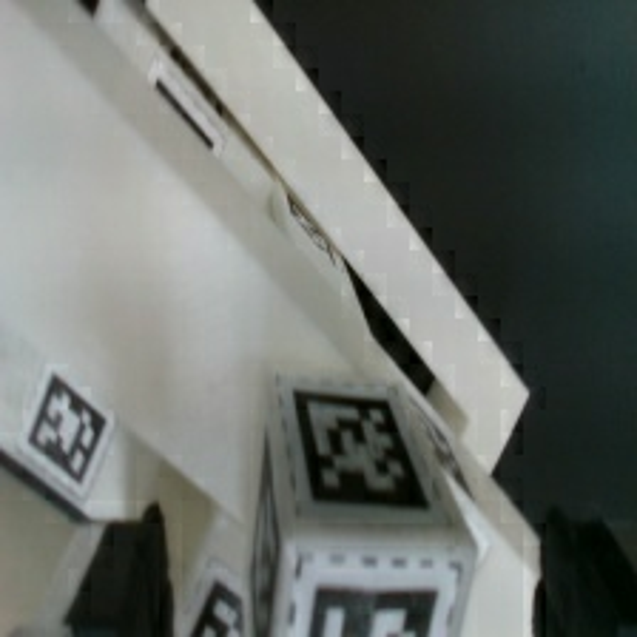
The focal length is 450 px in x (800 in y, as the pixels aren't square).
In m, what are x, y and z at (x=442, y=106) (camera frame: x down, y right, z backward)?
(-0.049, 0.050, -0.190)

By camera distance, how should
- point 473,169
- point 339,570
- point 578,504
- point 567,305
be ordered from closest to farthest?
point 339,570 → point 473,169 → point 567,305 → point 578,504

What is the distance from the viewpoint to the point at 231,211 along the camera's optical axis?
8.9 centimetres

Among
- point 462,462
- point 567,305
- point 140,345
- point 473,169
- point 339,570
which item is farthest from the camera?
point 567,305

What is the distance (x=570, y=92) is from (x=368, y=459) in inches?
6.84

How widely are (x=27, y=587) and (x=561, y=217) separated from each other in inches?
8.63

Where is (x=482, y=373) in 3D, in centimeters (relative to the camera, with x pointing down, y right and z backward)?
(1.4, 6.6, -18.7)

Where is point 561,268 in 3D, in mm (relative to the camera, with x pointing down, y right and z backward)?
(-12, 115, -218)

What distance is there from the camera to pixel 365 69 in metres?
0.18

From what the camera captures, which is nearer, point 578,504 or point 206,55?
point 206,55

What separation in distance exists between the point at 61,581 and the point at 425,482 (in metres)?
0.06

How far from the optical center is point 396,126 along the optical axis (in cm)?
18.9

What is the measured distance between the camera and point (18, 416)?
0.16 m

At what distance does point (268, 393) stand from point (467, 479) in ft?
0.20

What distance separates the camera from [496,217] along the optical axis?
0.675 feet

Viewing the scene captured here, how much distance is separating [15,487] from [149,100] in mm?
72

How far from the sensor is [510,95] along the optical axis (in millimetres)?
195

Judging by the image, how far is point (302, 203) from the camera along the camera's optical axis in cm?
15.8

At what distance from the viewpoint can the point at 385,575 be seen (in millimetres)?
66

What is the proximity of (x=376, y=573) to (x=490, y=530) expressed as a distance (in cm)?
5.8

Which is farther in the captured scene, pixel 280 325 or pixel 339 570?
pixel 280 325

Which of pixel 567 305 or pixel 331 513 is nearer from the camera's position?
pixel 331 513

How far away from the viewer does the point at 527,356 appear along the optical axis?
0.23m
